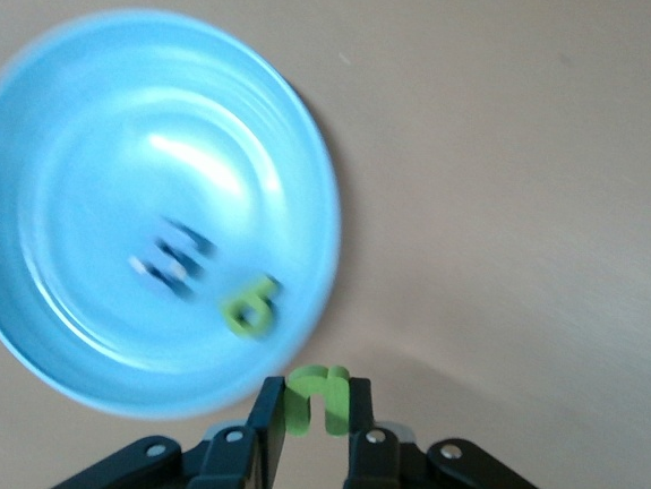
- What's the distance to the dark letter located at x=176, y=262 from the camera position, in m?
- 0.236 m
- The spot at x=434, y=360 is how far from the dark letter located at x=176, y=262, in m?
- 0.147 m
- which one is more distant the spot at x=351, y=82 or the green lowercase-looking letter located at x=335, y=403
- the spot at x=351, y=82
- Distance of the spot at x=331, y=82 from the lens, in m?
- 0.230 m
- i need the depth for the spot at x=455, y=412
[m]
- 0.229 m
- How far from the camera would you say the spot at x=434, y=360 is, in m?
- 0.229 m
